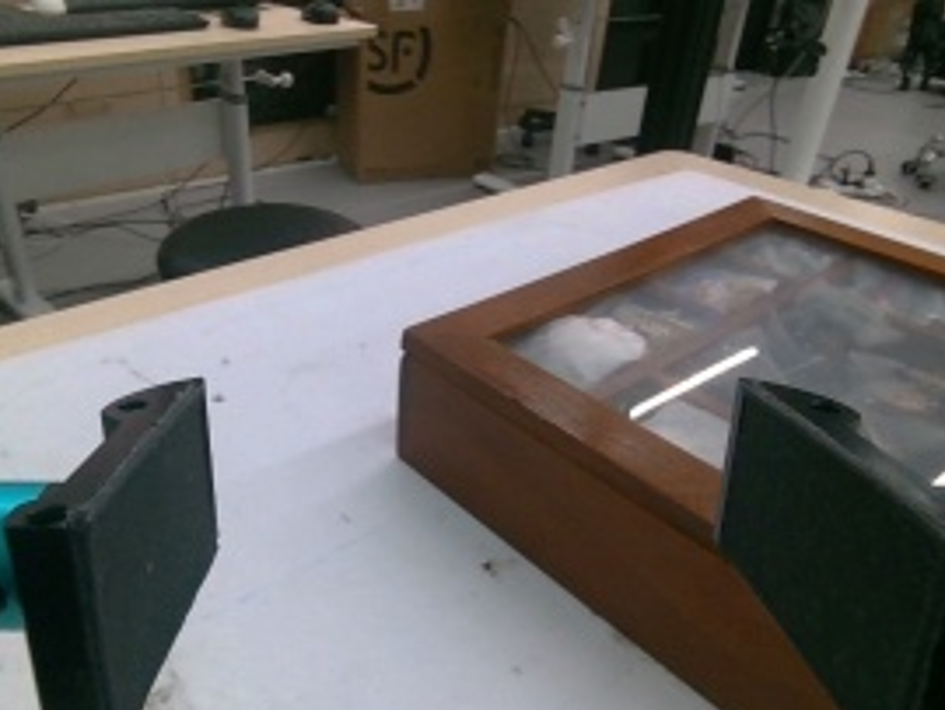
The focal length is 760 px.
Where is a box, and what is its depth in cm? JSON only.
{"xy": [418, 78], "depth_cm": 260.9}
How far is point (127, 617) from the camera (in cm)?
7.8
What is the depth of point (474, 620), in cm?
25.2
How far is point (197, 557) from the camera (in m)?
0.098
